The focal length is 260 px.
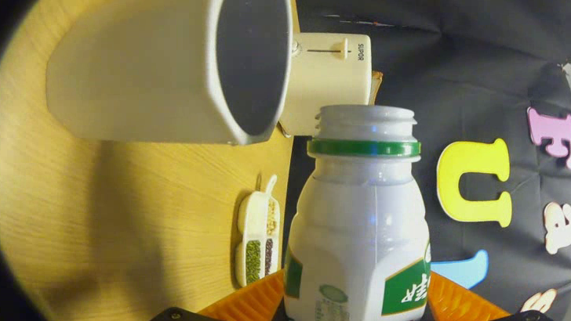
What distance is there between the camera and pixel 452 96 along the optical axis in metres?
0.785

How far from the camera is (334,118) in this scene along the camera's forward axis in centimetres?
8.5

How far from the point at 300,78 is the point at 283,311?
1.245 feet

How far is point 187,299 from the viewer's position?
19.3cm

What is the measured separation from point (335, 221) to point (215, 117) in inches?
2.05

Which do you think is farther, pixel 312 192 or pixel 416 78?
pixel 416 78

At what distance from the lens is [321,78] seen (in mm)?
389

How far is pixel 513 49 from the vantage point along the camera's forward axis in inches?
32.03

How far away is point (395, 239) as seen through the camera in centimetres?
7.3

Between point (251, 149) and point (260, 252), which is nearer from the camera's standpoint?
point (260, 252)

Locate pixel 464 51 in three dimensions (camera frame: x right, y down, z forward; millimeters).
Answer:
(761, -592, 852)

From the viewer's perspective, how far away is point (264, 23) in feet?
0.414

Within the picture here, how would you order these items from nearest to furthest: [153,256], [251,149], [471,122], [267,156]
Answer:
[153,256]
[251,149]
[267,156]
[471,122]

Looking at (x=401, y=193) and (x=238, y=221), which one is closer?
(x=401, y=193)

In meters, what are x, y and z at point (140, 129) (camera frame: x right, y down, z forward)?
(-0.057, -0.013, 0.086)

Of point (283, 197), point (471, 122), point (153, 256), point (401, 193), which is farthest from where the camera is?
point (471, 122)

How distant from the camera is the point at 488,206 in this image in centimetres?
63.6

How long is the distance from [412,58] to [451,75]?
0.178 metres

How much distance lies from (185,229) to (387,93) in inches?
32.12

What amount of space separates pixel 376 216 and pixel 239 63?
0.373ft

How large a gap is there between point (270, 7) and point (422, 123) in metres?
0.795

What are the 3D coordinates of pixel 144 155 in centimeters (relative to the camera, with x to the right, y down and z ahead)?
(-10.3, -0.5, 16.5)

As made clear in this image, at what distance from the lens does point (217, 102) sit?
0.067 metres
